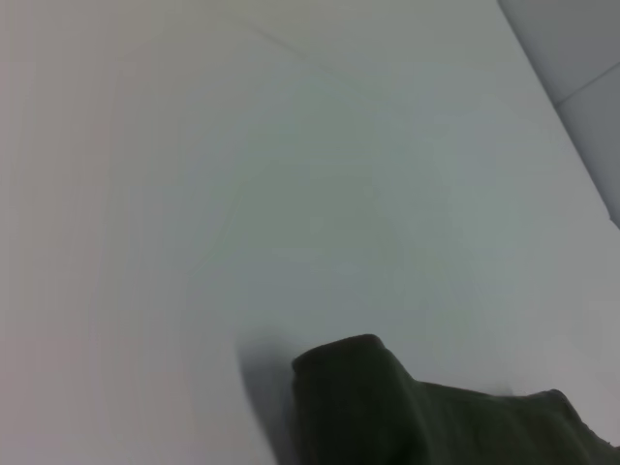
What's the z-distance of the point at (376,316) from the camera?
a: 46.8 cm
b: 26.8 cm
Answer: b
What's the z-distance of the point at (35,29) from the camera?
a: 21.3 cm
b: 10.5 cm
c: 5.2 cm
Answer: a
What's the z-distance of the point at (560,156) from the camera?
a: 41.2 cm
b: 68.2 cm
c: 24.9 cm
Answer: b
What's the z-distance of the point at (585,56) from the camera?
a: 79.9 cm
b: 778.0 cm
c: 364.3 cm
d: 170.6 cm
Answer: a
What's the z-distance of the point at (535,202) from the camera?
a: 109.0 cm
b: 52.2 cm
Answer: b
